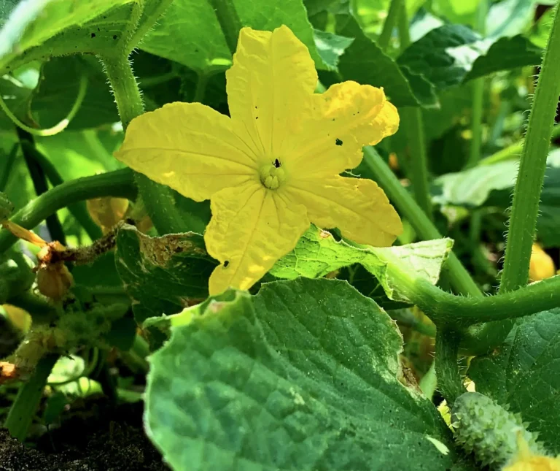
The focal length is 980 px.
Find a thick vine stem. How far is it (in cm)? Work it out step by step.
Location: (127, 113)
Edge pixels: (113, 56), (168, 233)
Size in pixels = √((168 − 113)² + (233 − 56)²) = 185 px
Physical size ≈ 3.7 cm
Depth = focal length × physical size / size in pixels = 980 × 3.7 / 185 = 19.6 cm
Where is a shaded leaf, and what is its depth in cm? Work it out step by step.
Location: (290, 386)
Edge pixels: (150, 371), (434, 408)
Size in pixels = √((434 − 150)² + (408 − 371)²) = 286 px
Physical size ≈ 4.9 cm
Depth = focal length × physical size / size in pixels = 980 × 4.9 / 286 = 16.8 cm
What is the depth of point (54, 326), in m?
0.227
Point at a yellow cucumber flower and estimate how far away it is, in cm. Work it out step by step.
Location: (270, 158)
Edge pixels: (115, 155), (395, 131)
Size in pixels = √((395 − 115)² + (155 − 131)²) = 281 px
Physical size ≈ 5.5 cm
Depth = focal length × physical size / size in pixels = 980 × 5.5 / 281 = 19.2 cm
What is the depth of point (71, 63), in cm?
25.8
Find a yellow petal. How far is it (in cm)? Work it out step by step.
Location: (189, 150)
Edge pixels: (126, 136), (256, 166)
Size in pixels = √((256 − 126)² + (166 − 136)²) = 133 px
Physical size ≈ 2.5 cm
Depth = focal length × physical size / size in pixels = 980 × 2.5 / 133 = 18.4 cm
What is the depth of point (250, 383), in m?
0.162
